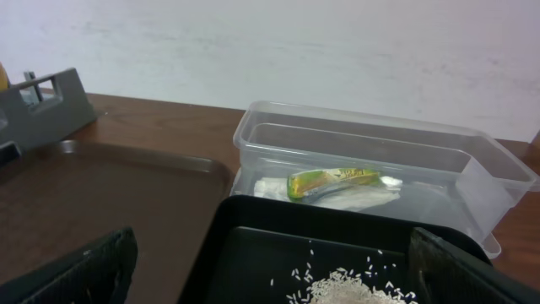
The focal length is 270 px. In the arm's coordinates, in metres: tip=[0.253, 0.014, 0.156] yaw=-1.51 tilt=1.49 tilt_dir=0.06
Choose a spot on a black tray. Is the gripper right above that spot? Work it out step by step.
Black tray: at (265, 235)
Going straight down, the gripper lands: below the picture
Error right in the picture ≈ 0.004 m
Error up in the picture ≈ 0.159 m
Picture right, in the arm's axes = (cos(yaw), sin(yaw)) = (cos(-1.51), sin(-1.51)) = (0.061, -0.998)
Picture up, in the arm's axes = (-sin(yaw), cos(yaw)) = (0.998, 0.061)
Move = error right · picture right + error up · picture up = 0.004 · (0.061, -0.998) + 0.159 · (0.998, 0.061) = (0.159, 0.006) m
Target = tip + move = (0.253, 0.014) + (0.159, 0.006) = (0.412, 0.020) m
Length of the move = √(0.159² + 0.006²) = 0.159 m
Lined up (within 0.02 m)? 0.159 ≥ 0.02, so no
